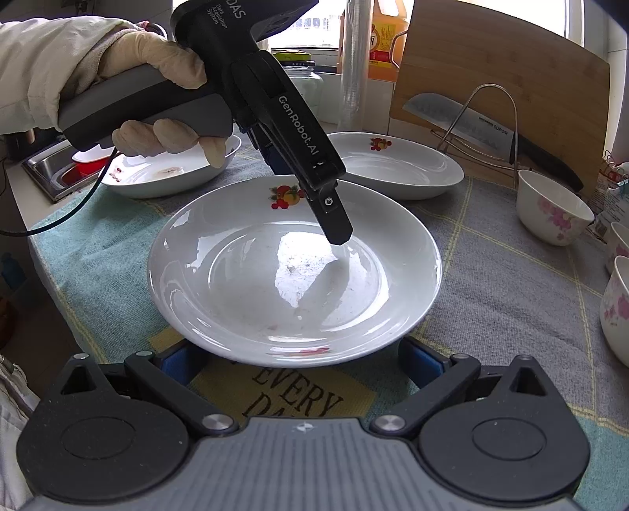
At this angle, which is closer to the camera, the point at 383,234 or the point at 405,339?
the point at 405,339

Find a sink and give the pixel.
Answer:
[59,173]

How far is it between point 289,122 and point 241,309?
0.108 meters

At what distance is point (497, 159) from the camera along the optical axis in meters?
0.337

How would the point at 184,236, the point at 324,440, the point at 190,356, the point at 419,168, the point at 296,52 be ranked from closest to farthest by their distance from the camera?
the point at 324,440 < the point at 190,356 < the point at 184,236 < the point at 419,168 < the point at 296,52

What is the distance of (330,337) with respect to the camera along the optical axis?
0.504 ft

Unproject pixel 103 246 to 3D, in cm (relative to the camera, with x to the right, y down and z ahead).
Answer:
(-18.0, -2.1, 21.9)

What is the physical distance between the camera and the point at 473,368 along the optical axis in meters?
0.078

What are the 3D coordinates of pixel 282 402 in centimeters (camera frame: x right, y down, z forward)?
(-1.0, 6.4, 13.1)

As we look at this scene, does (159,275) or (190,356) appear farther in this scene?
(159,275)

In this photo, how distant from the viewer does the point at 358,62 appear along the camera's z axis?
39.9cm

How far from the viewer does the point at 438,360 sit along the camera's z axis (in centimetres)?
9.6

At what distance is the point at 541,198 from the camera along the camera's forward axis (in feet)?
0.716

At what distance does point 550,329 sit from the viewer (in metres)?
0.159

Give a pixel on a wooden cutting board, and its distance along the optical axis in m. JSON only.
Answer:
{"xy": [503, 70], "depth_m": 0.285}

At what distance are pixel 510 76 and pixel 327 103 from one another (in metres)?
0.367

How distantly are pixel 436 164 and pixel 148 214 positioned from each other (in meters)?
0.341

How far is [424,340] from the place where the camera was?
0.160 m

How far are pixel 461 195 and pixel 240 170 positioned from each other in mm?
272
